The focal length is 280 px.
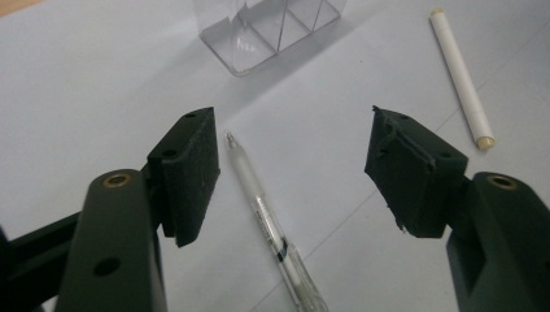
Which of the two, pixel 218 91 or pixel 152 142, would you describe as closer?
pixel 152 142

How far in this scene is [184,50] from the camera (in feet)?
0.770

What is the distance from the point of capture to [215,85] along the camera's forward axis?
0.225m

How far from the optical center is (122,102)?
21.1cm

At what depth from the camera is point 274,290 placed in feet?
0.566

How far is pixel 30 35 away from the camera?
22.5 cm

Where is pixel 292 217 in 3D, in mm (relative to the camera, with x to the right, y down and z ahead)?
(12, 42, 190)

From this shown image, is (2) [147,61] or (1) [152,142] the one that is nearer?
(1) [152,142]

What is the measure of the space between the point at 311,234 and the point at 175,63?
0.561 feet

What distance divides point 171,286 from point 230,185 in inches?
2.80

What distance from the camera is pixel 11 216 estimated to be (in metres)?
0.173

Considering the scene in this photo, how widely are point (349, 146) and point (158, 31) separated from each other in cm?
18.6

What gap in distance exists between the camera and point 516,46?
0.277m

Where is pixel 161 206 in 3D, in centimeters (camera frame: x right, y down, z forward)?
(-3.3, 1.4, 8.1)

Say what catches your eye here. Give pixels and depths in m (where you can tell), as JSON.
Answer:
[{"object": "clear divided holder", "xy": [266, 26]}, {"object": "white marker", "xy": [461, 78], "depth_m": 0.241}, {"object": "clear pen", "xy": [273, 226]}]

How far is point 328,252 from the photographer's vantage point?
0.184m

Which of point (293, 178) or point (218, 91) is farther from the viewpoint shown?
point (218, 91)

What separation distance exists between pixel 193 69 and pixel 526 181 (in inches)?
10.98
